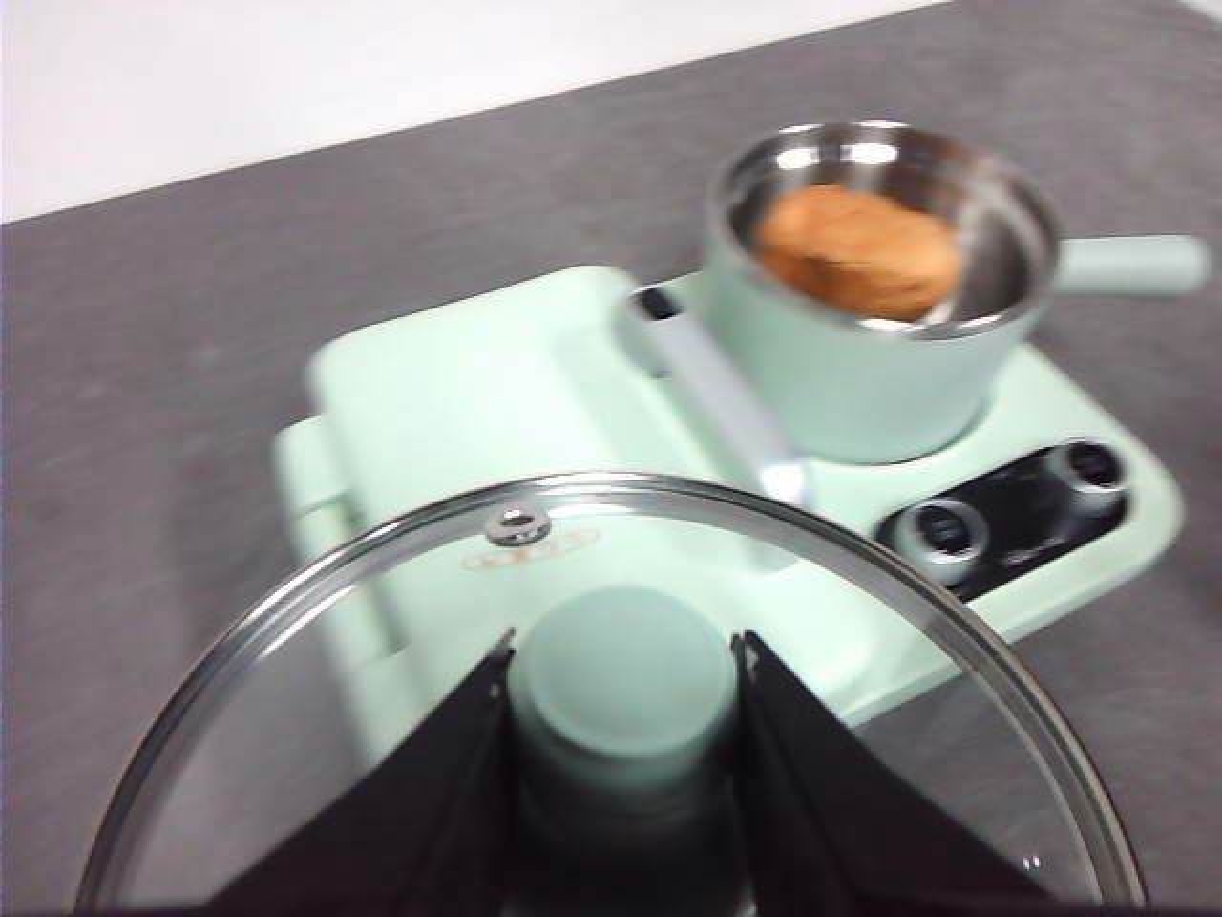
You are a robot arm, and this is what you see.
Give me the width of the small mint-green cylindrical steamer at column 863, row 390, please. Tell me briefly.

Close to 14.7 cm.

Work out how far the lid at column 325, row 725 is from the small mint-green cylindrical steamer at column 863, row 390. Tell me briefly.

Looks like 27.5 cm.

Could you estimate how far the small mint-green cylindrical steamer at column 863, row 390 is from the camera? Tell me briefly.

It's roughly 37.5 cm from the lens.

